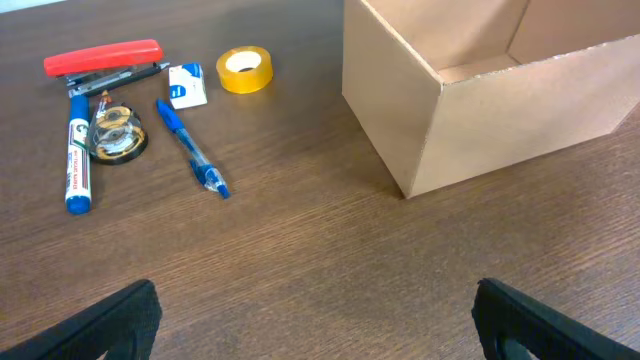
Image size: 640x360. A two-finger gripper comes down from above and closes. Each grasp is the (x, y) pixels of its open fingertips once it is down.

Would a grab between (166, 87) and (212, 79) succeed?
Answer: Yes

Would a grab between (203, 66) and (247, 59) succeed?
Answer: No

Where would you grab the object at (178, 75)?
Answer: [[165, 93], [213, 84]]

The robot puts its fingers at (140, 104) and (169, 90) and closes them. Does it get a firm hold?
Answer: No

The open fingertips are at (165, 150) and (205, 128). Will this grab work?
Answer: Yes

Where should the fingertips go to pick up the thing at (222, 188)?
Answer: [[174, 155], [206, 138]]

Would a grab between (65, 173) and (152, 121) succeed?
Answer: Yes

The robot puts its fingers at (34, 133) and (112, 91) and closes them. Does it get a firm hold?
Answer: No

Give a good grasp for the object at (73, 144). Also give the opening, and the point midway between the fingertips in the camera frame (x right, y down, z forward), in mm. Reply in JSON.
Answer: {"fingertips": [[63, 176], [145, 113]], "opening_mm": 86, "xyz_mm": [-189, -34, 285]}

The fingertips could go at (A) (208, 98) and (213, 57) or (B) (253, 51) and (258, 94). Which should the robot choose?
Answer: B

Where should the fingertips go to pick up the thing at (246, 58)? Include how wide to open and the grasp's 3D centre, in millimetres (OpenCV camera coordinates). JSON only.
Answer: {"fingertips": [[210, 80], [282, 66]], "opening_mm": 75, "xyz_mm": [-77, -111, 336]}

